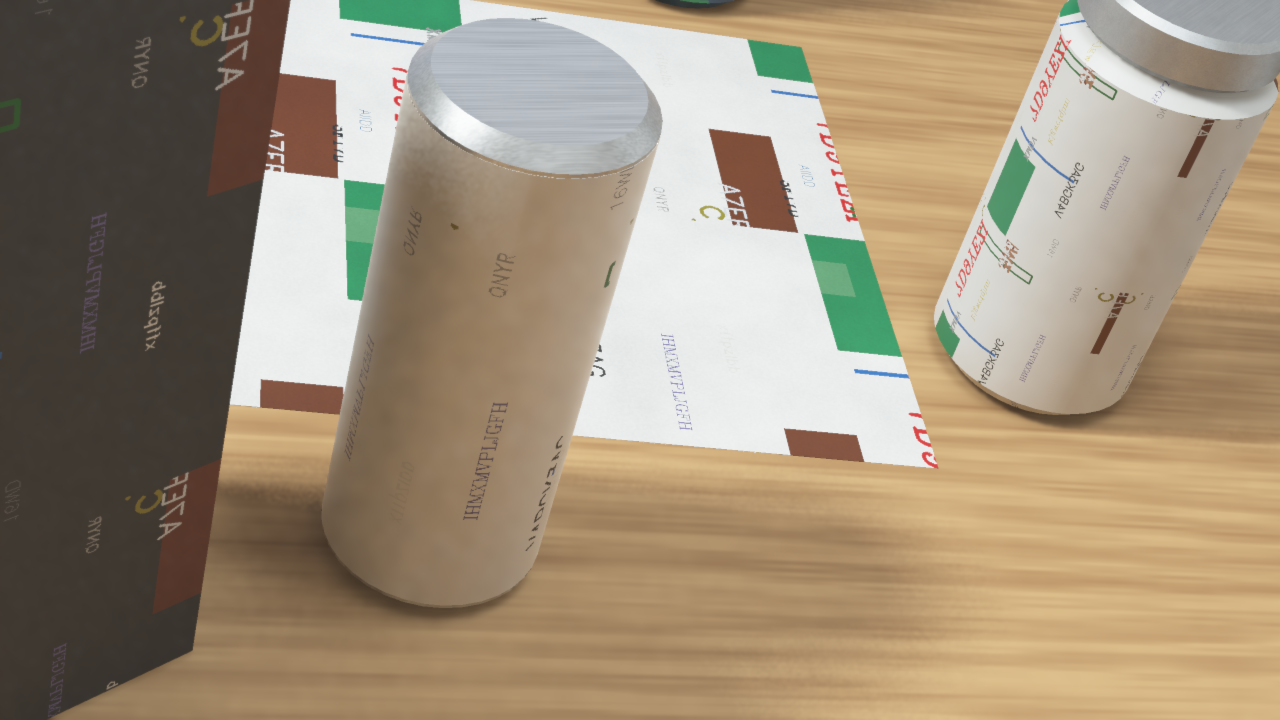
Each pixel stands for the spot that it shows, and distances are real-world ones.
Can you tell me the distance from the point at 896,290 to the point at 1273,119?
219 mm

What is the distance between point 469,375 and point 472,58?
2.61 inches

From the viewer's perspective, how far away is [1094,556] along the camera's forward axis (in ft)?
1.840

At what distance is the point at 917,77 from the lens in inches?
28.82

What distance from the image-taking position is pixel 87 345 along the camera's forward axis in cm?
37.6

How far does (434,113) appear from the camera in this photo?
411 millimetres

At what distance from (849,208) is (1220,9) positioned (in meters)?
0.156

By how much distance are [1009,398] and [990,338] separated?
0.75 inches

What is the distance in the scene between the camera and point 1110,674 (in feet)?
1.732

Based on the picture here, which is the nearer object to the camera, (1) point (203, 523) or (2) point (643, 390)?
(1) point (203, 523)

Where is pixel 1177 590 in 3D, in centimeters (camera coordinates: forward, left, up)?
(55.8, -14.3, -6.2)

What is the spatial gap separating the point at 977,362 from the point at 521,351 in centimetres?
19.9

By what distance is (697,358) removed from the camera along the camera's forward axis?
23.00 inches

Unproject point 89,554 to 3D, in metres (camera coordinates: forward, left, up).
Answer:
(0.415, 0.109, -0.039)

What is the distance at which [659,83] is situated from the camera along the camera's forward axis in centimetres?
68.9

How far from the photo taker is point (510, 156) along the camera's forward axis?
15.98 inches

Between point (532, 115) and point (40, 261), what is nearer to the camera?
point (40, 261)

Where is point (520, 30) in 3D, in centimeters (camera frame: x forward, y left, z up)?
(43.6, 2.5, 6.9)

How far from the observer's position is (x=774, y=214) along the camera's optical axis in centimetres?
64.7

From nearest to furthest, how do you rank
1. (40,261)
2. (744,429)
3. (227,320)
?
1. (40,261)
2. (227,320)
3. (744,429)

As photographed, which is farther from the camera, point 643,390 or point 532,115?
point 643,390

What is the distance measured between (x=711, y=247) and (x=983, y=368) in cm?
9.0

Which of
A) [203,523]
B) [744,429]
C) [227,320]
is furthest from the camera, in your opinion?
[744,429]
